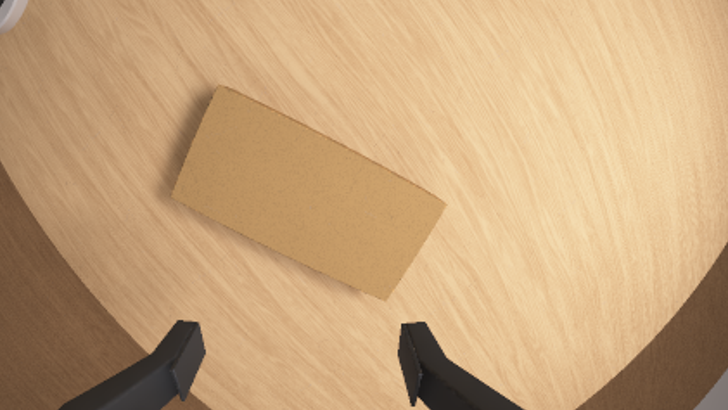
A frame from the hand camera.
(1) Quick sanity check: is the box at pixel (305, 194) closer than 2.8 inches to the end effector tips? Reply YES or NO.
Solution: NO
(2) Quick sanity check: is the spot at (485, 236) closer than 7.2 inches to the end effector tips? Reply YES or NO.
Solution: NO
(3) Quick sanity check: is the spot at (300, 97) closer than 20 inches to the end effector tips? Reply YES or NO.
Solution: YES
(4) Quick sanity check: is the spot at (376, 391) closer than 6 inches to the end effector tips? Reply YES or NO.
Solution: NO
